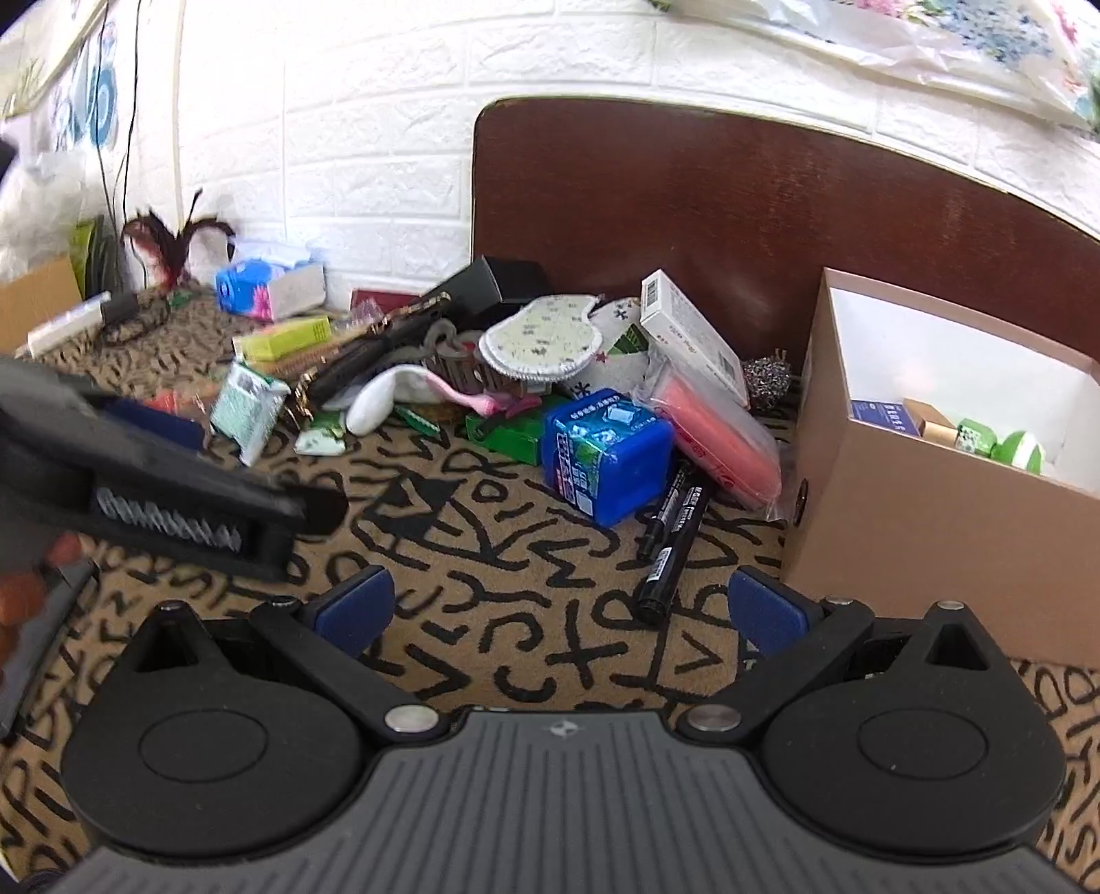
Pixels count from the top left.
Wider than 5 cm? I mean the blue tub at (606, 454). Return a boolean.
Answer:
true
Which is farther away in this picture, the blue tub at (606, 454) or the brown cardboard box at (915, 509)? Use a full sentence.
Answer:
Of the blue tub at (606, 454) and the brown cardboard box at (915, 509), the one farther from the camera is the blue tub.
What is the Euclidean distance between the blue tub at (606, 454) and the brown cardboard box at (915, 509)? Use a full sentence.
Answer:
From the blue tub at (606, 454) to the brown cardboard box at (915, 509) it is 15.4 cm.
